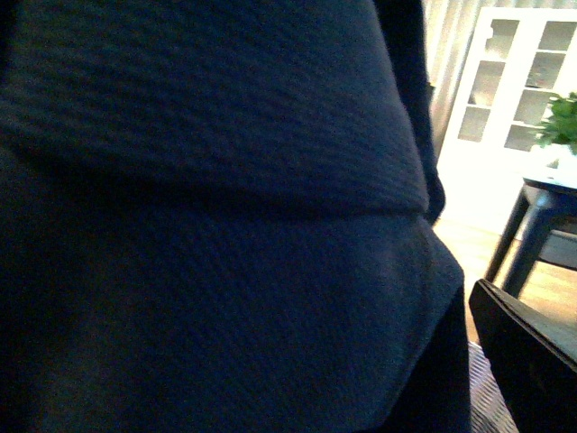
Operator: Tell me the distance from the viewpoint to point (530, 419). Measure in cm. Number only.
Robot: 7.5
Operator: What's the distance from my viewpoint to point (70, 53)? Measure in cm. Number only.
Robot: 5.0
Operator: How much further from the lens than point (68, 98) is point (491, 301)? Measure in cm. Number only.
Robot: 3.8
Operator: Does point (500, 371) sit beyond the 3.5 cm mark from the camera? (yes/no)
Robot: yes
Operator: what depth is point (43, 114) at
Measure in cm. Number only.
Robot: 5.2
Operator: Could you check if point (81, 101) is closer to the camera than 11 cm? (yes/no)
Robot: yes
